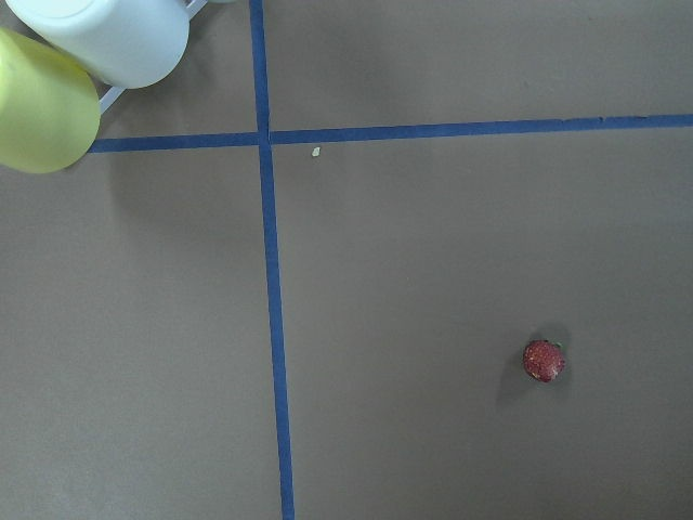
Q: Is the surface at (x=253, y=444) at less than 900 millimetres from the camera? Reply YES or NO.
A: YES
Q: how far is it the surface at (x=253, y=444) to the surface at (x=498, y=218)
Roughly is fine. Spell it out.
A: two hundred sixty-two millimetres
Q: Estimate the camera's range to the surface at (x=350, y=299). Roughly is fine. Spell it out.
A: three hundred ninety-three millimetres
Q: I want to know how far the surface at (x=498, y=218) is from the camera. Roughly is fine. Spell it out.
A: three hundred ninety-five millimetres
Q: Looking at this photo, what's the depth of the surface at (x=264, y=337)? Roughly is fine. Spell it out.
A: three hundred ninety-two millimetres
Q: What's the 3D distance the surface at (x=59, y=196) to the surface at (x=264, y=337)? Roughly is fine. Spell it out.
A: one hundred eighty-seven millimetres
